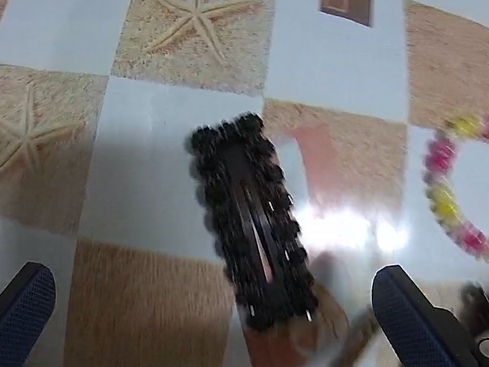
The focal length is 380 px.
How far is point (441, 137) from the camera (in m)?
0.146
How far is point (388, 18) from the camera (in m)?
0.155
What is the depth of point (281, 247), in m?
0.133
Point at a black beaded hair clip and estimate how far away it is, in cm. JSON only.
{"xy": [239, 171], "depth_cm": 13.8}
